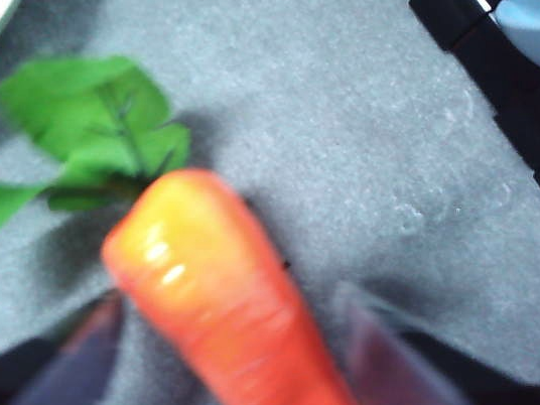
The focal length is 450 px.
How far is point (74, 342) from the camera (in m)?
0.095
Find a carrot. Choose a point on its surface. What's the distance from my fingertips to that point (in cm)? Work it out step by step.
Where the fingertips would meet: pixel (235, 295), depth ≈ 13.4 cm
Carrot: pixel (197, 264), depth ≈ 11.3 cm
Ahead = object depth − fingertip depth = 11.3 − 13.4 = -2.1 cm
Right of the fingertips ≈ -0.9 cm
Down from the fingertips ≈ -1.2 cm
Straight-line distance = √(ahead² + right² + down²) = √((-2.1)² + (-0.9)² + (-1.2)²) = 2.6 cm
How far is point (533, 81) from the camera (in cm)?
14.9
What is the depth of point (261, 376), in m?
0.115
